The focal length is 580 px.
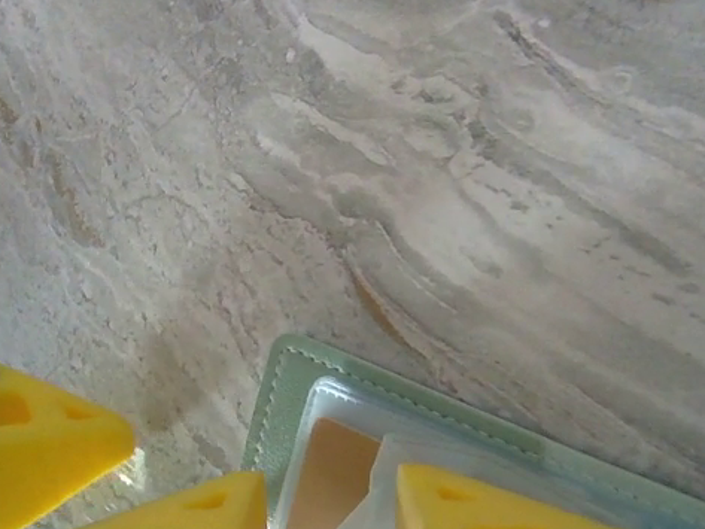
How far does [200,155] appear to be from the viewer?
140 millimetres

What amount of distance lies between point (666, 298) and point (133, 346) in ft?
0.403

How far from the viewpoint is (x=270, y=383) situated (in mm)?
130

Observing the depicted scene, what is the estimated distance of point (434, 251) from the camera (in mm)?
114

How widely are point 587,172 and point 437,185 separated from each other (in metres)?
0.027

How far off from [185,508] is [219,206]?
0.079 meters

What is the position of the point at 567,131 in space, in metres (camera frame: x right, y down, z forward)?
(0.037, -0.023, 0.103)

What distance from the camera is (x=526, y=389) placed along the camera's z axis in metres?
0.106

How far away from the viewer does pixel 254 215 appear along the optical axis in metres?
0.133

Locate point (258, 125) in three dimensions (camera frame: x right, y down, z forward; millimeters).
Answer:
(-22, -32, 133)

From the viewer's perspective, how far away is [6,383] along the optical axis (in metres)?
0.134

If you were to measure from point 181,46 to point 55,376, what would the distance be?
0.100 m

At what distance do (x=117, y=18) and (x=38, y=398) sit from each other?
0.101 m

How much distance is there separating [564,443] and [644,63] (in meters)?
0.066

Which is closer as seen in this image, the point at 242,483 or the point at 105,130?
the point at 242,483

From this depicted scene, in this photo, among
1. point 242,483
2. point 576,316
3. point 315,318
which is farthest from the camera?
point 315,318

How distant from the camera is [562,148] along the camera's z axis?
0.104 meters

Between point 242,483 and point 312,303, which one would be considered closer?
point 242,483

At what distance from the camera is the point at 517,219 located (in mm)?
107

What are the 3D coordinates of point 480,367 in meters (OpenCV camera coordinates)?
(0.024, 0.019, 0.110)

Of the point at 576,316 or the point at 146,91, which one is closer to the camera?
the point at 576,316

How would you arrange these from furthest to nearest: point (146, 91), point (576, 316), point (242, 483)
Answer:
1. point (146, 91)
2. point (576, 316)
3. point (242, 483)

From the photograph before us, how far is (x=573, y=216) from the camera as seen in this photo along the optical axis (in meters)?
0.103
